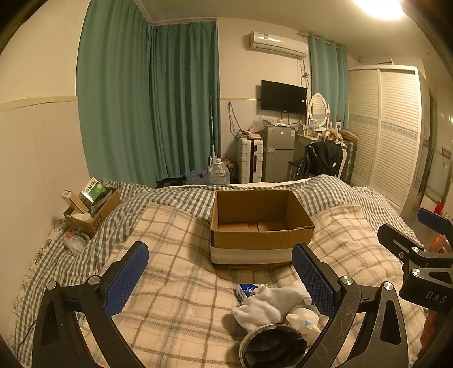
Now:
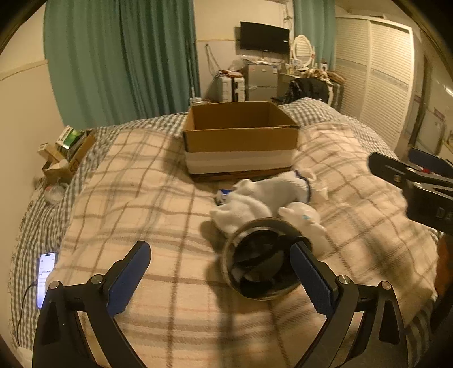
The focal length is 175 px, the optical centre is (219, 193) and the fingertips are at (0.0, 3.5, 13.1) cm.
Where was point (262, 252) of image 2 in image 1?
[271, 346]
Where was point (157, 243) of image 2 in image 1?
[188, 332]
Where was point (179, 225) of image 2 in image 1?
[205, 317]
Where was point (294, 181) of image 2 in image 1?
[302, 293]
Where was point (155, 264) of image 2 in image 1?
[187, 349]
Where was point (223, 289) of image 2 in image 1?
[238, 367]
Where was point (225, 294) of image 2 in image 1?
out of view
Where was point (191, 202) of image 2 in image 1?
[215, 295]
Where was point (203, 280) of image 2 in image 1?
[223, 362]
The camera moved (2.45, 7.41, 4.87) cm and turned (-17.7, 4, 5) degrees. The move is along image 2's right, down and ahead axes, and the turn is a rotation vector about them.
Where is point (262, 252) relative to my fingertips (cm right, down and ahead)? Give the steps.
Match in image 1: (271, 346)
Lens distortion: too large to triangulate
Depth ≈ 12.8 cm
Right of the camera ≈ 3.3 cm
Down from the camera ≈ 4.6 cm
Offset = (right, down, depth) − fingertips = (3.3, 4.6, 12.8) − (0.0, 3.5, 13.1) = (3.3, 1.1, -0.3) cm
Would the fingertips close on that exact spot? maybe
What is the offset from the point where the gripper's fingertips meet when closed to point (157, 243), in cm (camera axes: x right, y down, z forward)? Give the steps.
Match in image 1: (188, 332)
Lens distortion: large, but it mostly cancels out here
Without the rotation = (188, 332) rotated by (17.7, -4, -5) degrees = (190, 263)
Parallax in x = 190 − 157 = 33 px
Pixels from centre = 190 − 219 = -29 px
Depth = (focal length × move right − pixels from centre × move ahead) ÷ parallax = (175 × 2.45 − (-29) × 4.87) ÷ 33 = (428.75 − (-141.23)) ÷ 33 = 569.98 ÷ 33 = 17.3 cm
Right of the camera ≈ -6.6 cm
Down from the camera ≈ 5.3 cm
Offset = (right, down, depth) − fingertips = (-6.6, 5.3, 17.3) − (0.0, 3.5, 13.1) = (-6.6, 1.8, 4.2) cm
Would the fingertips close on that exact spot? no
